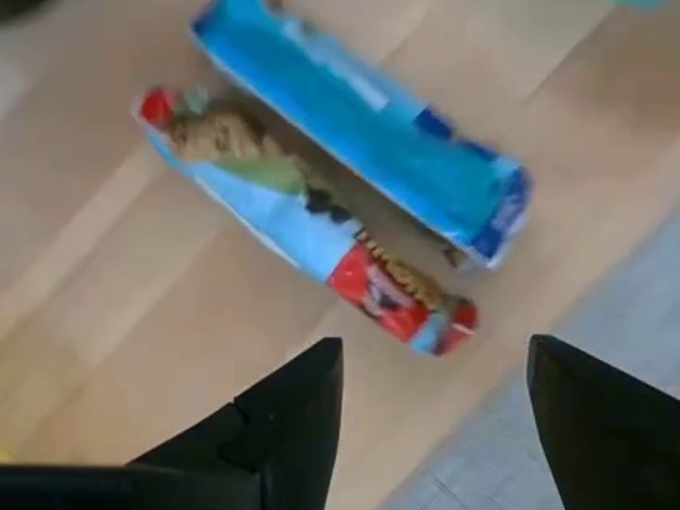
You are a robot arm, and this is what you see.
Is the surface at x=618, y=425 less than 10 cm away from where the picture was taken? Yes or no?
Yes
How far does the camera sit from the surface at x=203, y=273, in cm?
20.4 cm
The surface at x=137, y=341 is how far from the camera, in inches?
8.1 in
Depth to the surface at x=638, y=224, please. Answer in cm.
18.7 cm
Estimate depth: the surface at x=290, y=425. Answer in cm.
7.0 cm
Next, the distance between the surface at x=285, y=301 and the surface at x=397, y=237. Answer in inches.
1.9 in
